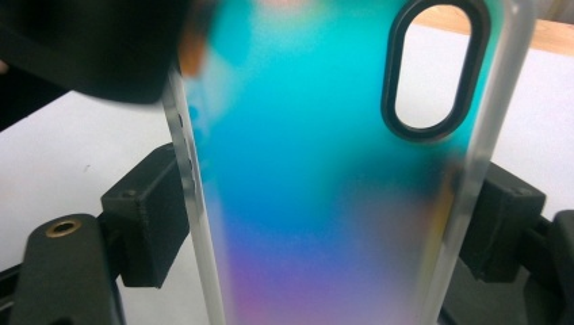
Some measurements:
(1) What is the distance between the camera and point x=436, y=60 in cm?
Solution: 30.6 cm
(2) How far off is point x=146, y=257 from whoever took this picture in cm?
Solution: 7.1 cm
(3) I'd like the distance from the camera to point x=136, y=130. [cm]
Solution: 31.1 cm
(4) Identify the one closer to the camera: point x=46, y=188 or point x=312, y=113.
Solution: Point x=312, y=113
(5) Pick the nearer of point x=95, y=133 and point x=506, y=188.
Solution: Point x=506, y=188
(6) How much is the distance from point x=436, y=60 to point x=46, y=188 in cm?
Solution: 41.0 cm
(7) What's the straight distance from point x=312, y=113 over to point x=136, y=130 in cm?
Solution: 29.7 cm
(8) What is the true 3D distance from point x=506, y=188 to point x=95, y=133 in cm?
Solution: 36.5 cm
